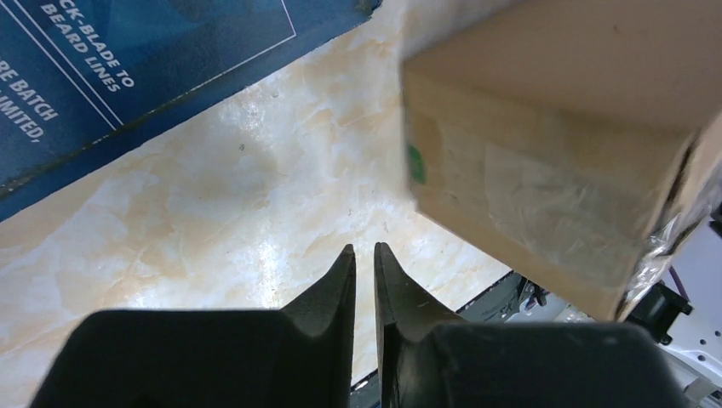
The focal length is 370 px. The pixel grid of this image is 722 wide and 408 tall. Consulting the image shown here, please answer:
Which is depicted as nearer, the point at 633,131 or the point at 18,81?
the point at 18,81

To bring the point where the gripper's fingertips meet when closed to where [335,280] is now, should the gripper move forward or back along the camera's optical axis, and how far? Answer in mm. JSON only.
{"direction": "back", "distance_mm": 46}

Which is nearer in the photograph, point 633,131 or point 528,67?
point 633,131

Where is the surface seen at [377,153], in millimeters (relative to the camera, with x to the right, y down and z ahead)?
(6, -27, 194)

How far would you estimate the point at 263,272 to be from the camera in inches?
7.18

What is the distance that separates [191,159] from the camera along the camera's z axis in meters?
0.132

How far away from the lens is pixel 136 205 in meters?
0.127

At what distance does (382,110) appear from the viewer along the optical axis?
18.2cm

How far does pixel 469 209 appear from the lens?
190mm

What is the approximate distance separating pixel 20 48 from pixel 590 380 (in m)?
0.104

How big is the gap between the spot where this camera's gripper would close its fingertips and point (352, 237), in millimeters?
67

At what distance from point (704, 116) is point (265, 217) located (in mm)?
158

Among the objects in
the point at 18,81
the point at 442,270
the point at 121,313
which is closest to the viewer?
the point at 121,313

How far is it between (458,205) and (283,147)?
0.097 m

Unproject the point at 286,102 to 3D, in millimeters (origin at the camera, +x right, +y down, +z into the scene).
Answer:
(-32, -40, 146)

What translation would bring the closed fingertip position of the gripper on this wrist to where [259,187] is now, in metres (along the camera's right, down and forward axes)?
(-0.046, -0.026, 0.007)

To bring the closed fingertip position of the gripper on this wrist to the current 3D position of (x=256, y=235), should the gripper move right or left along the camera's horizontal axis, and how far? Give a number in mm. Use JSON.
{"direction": "left", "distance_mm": 50}

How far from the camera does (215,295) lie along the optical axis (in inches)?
6.69

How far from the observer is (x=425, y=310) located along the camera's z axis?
0.268 feet

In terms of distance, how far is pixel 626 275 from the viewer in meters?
0.132

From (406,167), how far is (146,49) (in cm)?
15.4

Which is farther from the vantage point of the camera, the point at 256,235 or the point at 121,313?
the point at 256,235

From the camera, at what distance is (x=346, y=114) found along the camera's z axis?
0.168 meters

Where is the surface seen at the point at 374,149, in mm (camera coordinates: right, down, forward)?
(4, -29, 191)

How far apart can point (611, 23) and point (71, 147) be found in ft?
0.649

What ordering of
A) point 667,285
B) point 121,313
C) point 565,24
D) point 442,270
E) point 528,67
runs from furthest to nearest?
point 667,285
point 442,270
point 565,24
point 528,67
point 121,313

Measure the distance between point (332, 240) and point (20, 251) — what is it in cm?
12.8
